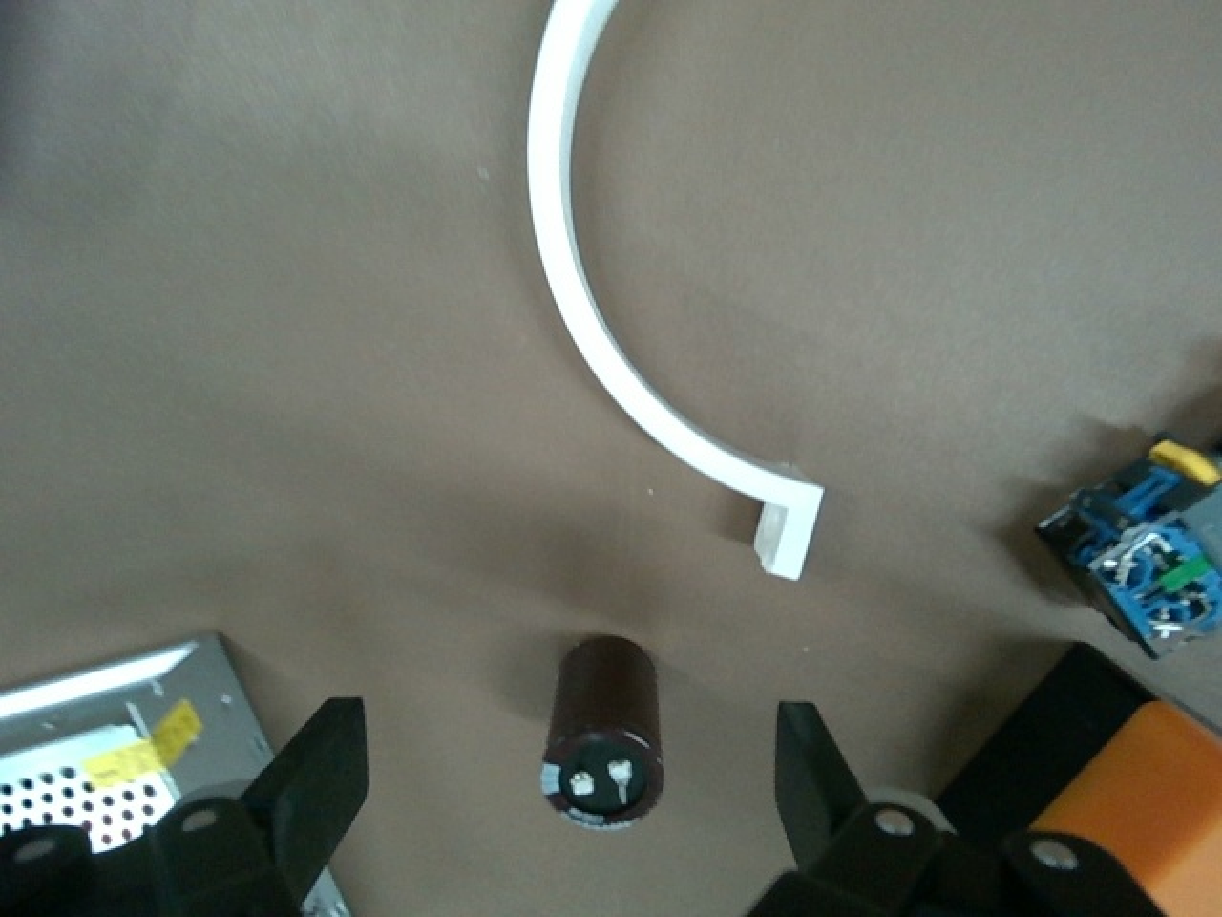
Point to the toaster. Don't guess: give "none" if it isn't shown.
none

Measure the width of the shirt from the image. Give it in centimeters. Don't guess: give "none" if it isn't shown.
none

